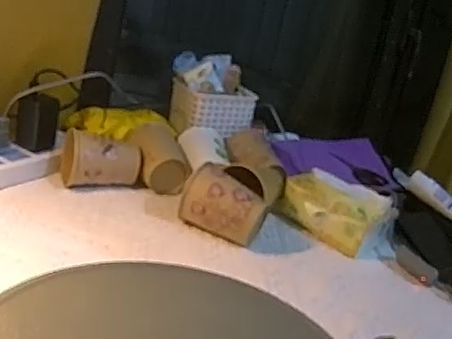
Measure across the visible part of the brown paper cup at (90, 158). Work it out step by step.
Actual size ≈ 9.7 cm
Endpoints: (61, 158), (140, 158)
Size in pixels = 140 - 61 = 79 px
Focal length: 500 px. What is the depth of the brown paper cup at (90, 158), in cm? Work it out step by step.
Distance = focal length * actual size / size in pixels = 500 * 9.7 / 79 = 61.4 cm
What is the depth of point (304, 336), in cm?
41.2
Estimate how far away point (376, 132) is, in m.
1.249
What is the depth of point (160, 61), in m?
0.813
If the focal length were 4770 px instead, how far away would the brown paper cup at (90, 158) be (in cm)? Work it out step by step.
Distance = focal length * actual size / size in pixels = 4770 * 9.7 / 79 = 585.7 cm
